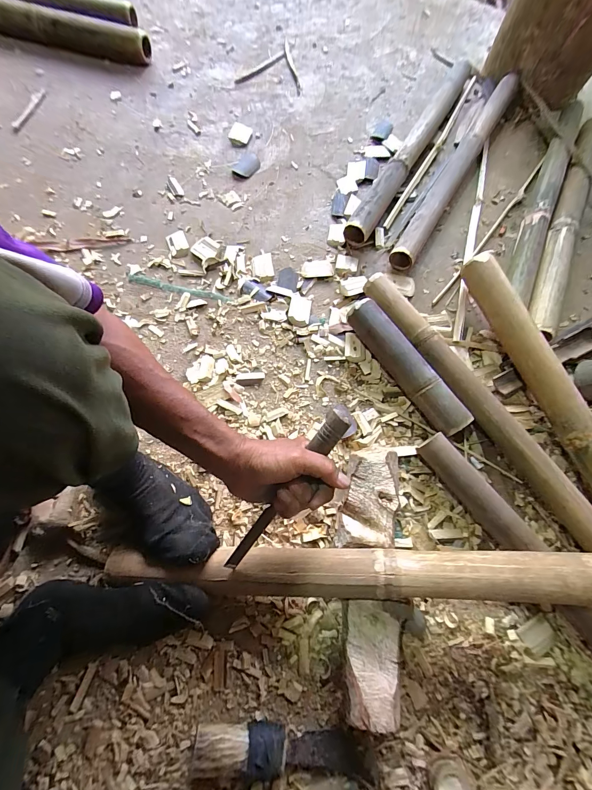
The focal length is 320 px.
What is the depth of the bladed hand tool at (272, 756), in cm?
39.9
